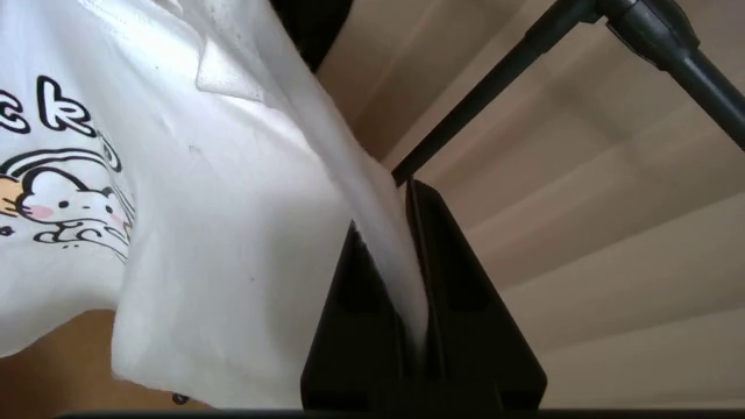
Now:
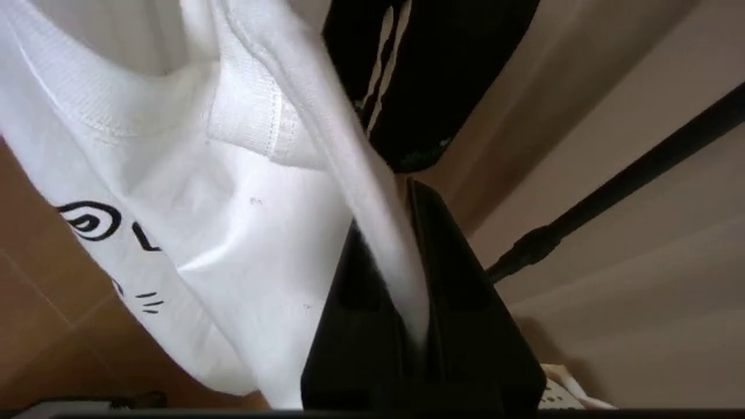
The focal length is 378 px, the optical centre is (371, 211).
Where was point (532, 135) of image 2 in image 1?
[371, 139]
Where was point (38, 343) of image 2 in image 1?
out of view
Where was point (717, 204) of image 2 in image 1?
[494, 205]
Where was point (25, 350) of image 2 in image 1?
out of view
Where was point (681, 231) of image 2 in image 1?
[473, 226]
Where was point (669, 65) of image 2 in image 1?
[463, 94]
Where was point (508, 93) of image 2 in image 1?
[352, 100]
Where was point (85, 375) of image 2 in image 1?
out of view
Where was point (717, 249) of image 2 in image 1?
[495, 241]
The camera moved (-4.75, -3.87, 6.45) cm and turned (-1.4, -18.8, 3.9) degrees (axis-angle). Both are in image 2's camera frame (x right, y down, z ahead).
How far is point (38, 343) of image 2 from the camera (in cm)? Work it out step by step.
In image 1: out of view, so can't triangulate
Depth by eye ~ 88.2 cm
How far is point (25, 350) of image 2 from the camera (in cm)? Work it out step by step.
In image 1: out of view, so can't triangulate
Depth by eye ~ 86.9 cm
